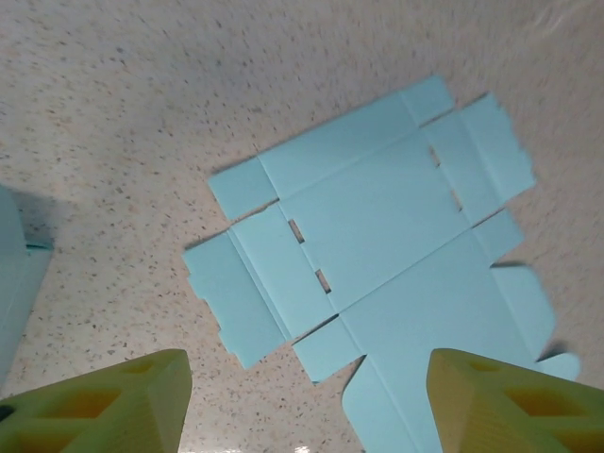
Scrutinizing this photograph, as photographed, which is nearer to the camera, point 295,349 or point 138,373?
point 138,373

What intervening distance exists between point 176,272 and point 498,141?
31.1 centimetres

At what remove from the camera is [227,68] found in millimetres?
291

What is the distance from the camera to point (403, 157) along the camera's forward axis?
1.057 feet

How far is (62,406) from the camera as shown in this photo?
0.068 meters

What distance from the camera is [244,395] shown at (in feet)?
0.899

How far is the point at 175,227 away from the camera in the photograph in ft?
0.892

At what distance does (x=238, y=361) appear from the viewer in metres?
0.275

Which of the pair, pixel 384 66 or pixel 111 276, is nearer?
pixel 111 276

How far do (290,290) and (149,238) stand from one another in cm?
11.1

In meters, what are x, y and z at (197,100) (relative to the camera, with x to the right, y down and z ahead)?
(-0.081, -0.100, 0.283)

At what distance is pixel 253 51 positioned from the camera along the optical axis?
29.8 cm

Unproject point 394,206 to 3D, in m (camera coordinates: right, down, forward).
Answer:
(0.077, -0.021, 0.315)

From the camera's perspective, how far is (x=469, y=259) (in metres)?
0.329

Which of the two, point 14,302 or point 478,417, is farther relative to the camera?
point 14,302

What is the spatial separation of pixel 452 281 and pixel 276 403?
180 mm

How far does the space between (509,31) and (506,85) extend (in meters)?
0.057

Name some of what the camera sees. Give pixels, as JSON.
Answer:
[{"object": "folded box", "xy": [18, 283]}]
